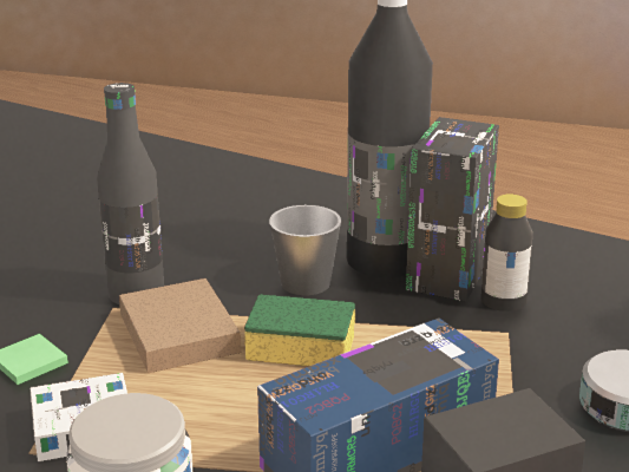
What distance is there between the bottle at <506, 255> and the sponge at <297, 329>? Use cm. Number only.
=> 23.4
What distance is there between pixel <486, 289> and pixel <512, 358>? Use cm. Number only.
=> 10.2
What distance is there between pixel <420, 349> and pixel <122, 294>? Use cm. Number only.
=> 36.7
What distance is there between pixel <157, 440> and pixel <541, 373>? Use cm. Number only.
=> 42.8
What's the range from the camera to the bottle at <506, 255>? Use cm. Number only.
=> 108.0
